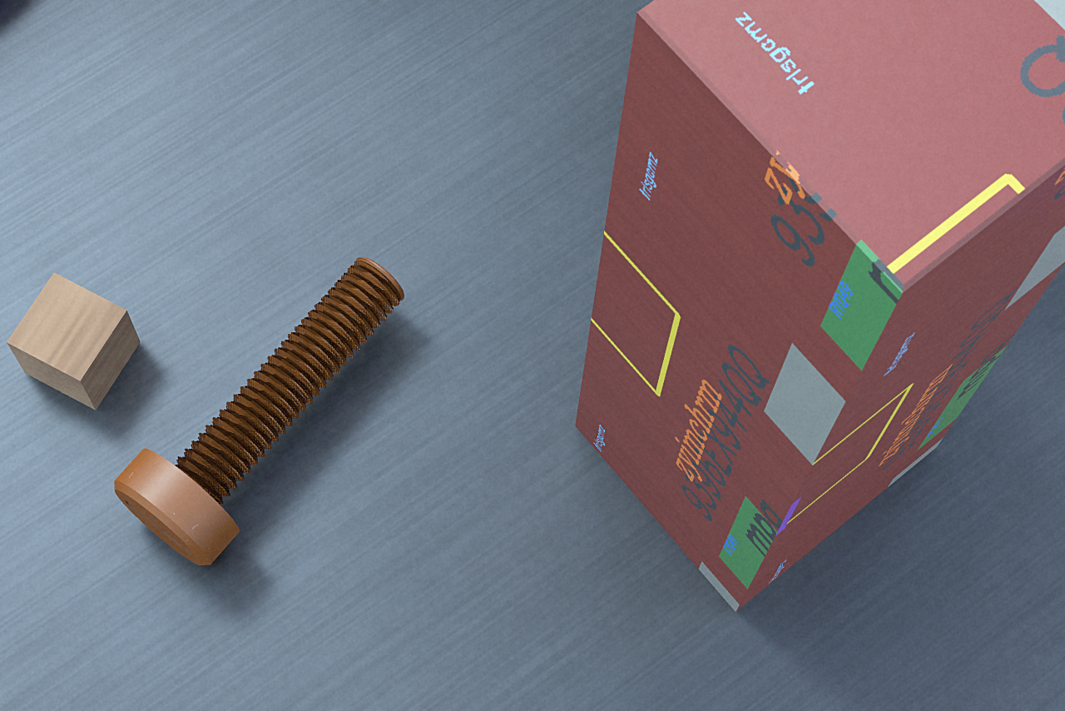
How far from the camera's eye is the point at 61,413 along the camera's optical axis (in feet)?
1.621

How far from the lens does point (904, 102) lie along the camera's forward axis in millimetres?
305

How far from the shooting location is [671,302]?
381 millimetres

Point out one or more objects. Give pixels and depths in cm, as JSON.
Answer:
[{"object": "block", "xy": [74, 340], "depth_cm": 47.9}, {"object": "bolt", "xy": [255, 419], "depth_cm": 47.3}]

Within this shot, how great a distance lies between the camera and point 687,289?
1.209 feet

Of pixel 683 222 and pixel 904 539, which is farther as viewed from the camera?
pixel 904 539

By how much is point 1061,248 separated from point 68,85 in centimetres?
27.9

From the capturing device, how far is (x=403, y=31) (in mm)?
537

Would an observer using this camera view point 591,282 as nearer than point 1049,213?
No

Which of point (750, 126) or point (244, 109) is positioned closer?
point (750, 126)

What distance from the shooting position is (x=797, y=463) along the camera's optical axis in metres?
0.378

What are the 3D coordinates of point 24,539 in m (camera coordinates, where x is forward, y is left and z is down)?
(0.482, 0.125, 0.045)

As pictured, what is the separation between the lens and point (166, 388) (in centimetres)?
49.7

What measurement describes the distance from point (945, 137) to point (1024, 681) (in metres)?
0.214

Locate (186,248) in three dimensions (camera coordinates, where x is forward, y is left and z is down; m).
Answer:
(0.511, 0.090, -0.028)

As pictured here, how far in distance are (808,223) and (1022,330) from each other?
221 millimetres

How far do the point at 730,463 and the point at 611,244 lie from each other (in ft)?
0.185

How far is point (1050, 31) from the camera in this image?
1.018 ft
